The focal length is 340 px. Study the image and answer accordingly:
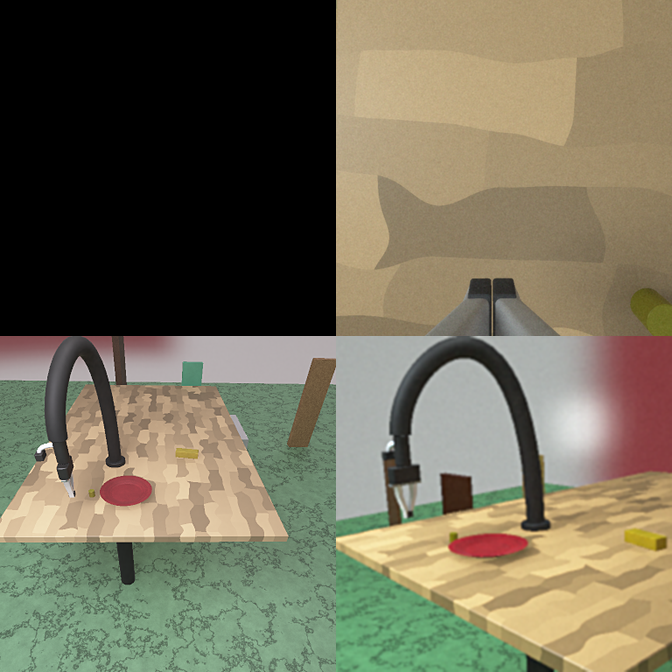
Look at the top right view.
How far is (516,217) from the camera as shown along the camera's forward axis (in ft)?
0.771

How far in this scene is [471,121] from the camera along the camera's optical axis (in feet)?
0.756

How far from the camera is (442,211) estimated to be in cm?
23.3

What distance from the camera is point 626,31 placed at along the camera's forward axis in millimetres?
231

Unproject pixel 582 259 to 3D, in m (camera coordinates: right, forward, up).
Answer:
(0.055, 0.239, -0.065)

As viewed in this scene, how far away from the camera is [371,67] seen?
0.740 ft

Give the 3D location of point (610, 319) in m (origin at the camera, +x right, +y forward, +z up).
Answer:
(0.076, 0.242, -0.108)

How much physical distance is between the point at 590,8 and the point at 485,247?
0.179m

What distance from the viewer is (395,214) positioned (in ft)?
0.760

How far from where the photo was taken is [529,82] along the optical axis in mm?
231

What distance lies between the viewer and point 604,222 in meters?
0.238

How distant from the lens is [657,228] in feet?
0.786

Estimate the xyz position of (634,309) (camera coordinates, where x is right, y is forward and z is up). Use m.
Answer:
(0.090, 0.235, -0.098)
